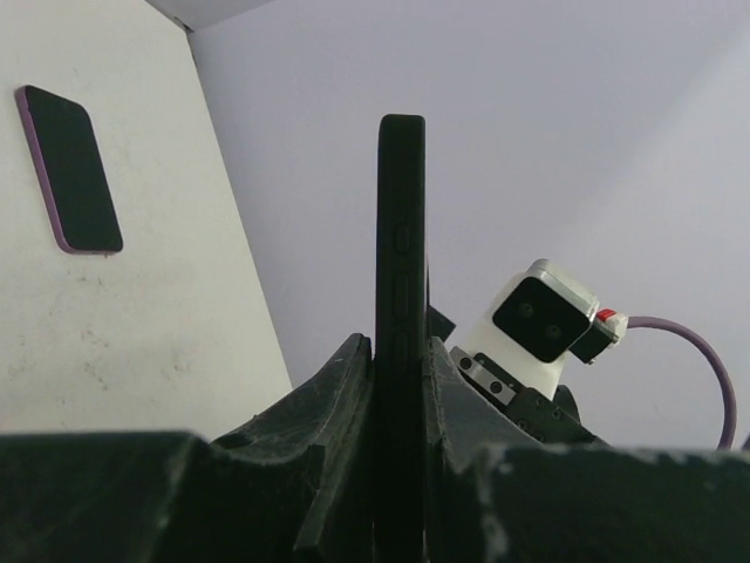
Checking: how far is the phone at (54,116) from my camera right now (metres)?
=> 0.442 m
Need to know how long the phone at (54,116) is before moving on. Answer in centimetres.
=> 14.7 cm
